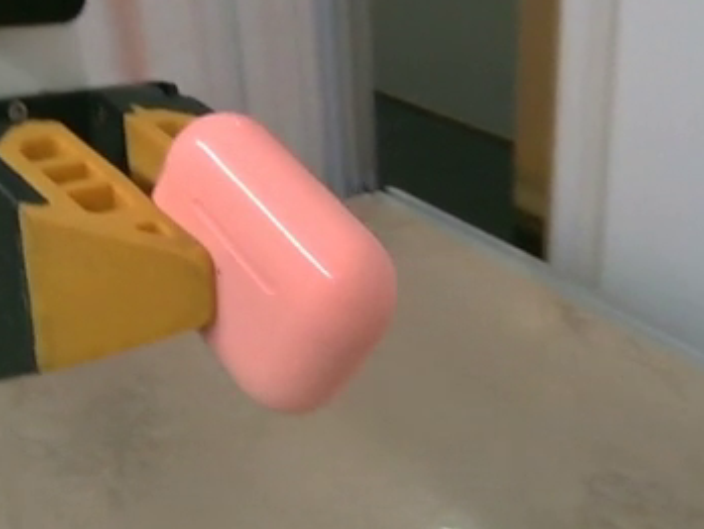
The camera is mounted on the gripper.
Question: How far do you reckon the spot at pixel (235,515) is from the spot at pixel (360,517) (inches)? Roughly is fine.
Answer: 3 inches.

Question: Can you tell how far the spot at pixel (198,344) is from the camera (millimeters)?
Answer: 682 millimeters.

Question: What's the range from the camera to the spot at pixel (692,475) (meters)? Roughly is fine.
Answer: 0.52 meters.

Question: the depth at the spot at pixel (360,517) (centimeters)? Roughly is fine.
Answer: 51 centimeters.

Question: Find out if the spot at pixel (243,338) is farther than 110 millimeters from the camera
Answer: Yes.

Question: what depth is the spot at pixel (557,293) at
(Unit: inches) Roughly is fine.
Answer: 28 inches.

